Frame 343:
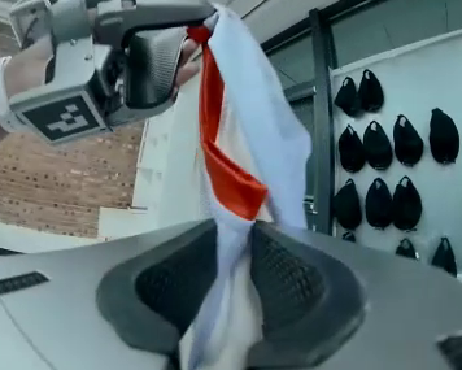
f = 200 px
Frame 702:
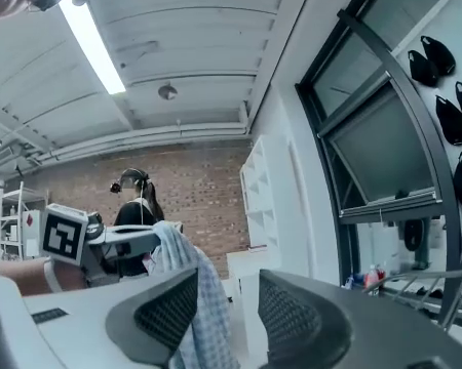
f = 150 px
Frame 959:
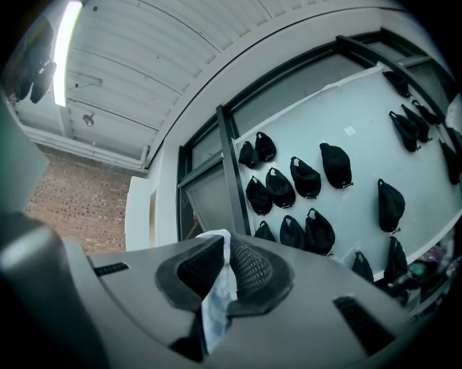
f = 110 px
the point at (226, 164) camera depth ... 2.8 feet.
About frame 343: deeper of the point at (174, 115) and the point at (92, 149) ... The point at (92, 149).
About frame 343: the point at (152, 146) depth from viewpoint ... 6.7 feet.
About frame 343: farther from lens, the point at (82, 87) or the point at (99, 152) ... The point at (99, 152).
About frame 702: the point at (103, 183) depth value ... 7.1 feet.
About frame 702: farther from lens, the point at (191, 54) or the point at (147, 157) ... The point at (147, 157).
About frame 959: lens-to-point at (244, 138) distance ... 3.1 feet.
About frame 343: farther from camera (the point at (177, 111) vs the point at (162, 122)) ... The point at (162, 122).
